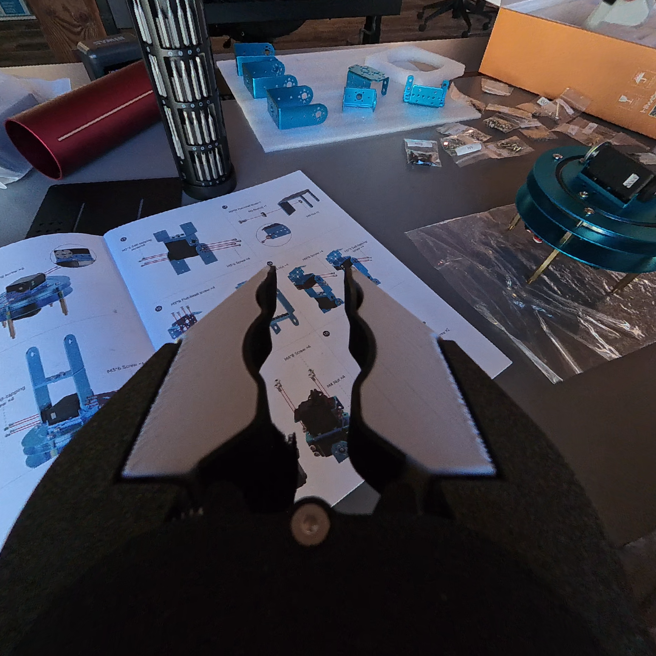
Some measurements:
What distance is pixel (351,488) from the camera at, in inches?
8.0
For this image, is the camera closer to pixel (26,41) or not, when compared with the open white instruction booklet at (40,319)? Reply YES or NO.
NO
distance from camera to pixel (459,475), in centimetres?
6.6
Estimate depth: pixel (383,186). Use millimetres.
365
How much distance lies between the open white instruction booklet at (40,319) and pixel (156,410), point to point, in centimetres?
22.0
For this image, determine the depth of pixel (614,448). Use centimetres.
22.9
